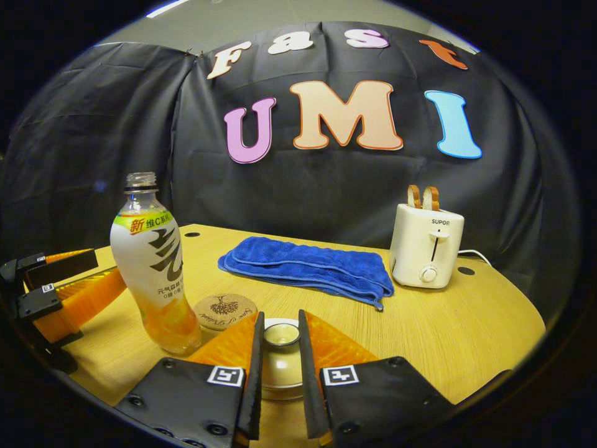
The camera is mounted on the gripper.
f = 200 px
### How far from the camera would you say the spot at pixel (349, 172) is?
Options: 42.6 centimetres | 63.6 centimetres
63.6 centimetres

### Tell me the distance from the viewpoint to the teacup lid at (280, 359).
Options: 9.6 centimetres | 2.0 centimetres | 0.9 centimetres | 4.4 centimetres
9.6 centimetres

### Range to the spot at pixel (184, 216)?
Options: 92.3 centimetres | 353.6 centimetres | 180.6 centimetres
92.3 centimetres

### What's the front-to-back distance from the spot at pixel (262, 308) to the spot at pixel (377, 237), relative to the camera?
Options: 37.1 centimetres | 9.3 centimetres | 14.8 centimetres | 23.4 centimetres
37.1 centimetres

